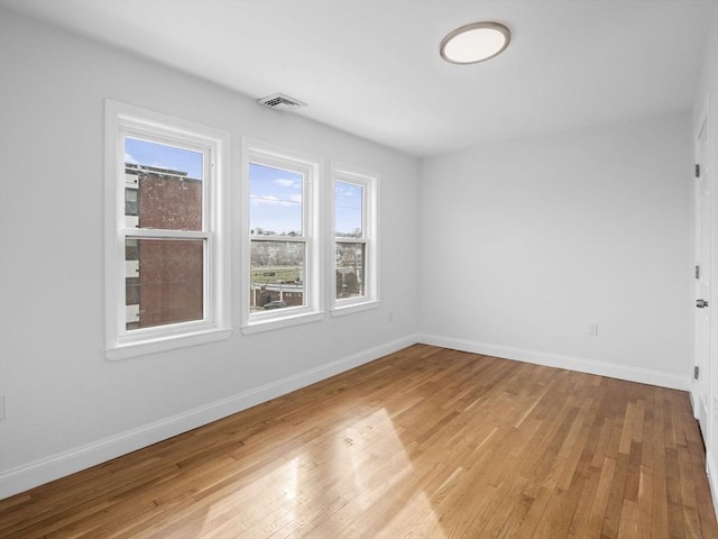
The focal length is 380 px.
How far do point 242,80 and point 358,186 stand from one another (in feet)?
6.67

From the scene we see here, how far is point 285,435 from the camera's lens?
2787mm

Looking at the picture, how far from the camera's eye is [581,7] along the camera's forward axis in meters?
2.09

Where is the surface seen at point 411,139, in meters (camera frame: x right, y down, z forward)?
(0.63, -1.55, 4.58)

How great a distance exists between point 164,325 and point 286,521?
1.67 meters

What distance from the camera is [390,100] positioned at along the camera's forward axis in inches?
133

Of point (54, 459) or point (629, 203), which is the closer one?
point (54, 459)

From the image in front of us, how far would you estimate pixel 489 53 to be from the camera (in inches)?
99.7

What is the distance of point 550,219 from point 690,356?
1874 millimetres

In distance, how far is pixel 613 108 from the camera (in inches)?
140

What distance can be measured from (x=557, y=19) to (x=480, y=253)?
3.10m

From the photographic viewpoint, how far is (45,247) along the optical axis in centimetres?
221

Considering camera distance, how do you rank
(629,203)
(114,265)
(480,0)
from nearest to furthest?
(480,0), (114,265), (629,203)

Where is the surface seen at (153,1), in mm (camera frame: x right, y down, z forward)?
(-1096, -1424, 2033)

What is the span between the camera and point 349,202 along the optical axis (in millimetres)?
4598

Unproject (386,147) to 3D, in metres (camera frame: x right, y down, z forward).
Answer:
(0.35, -1.56, 4.89)

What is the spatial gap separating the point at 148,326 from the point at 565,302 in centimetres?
421

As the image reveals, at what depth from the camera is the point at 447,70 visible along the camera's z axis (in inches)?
111

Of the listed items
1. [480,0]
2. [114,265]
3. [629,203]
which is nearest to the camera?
[480,0]

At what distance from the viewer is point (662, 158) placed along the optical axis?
3.77m

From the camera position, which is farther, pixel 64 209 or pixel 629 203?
pixel 629 203

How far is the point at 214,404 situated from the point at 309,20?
9.10ft
